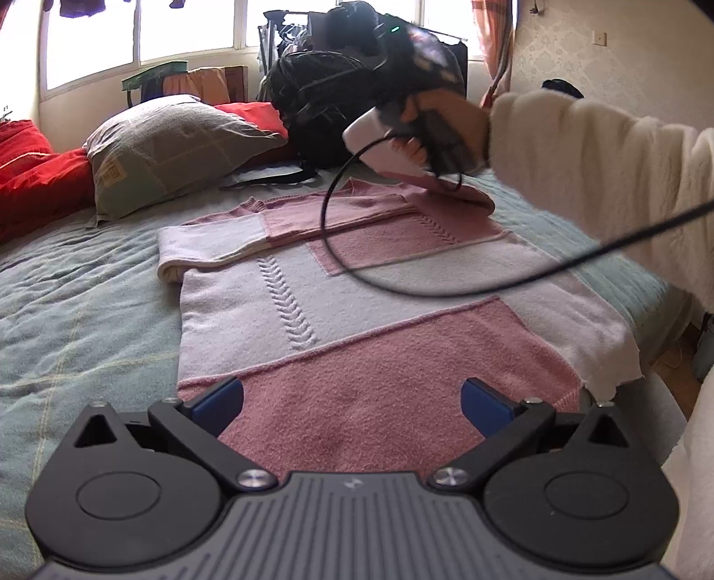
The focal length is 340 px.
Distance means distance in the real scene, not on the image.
Compute the norm of the vector from point (152, 153) to point (208, 73).
130.6 centimeters

Compute the norm of the vector from point (196, 432) to point (486, 463).
7.1 centimeters

Compute the norm of the vector from point (268, 353) to point (183, 281).
15.8 centimeters

What distance separates point (152, 153) from the camera?
57.6 centimeters

Depth check: is point (268, 353) in front of point (196, 432) from the camera's point of view? Write 1 for yes and 0 for no.
0

point (414, 274) or point (208, 73) nearer to camera
Point (414, 274)

Is distance camera to point (183, 281) smaller than 70 centimeters? Write 1 for yes and 0 for no.
1

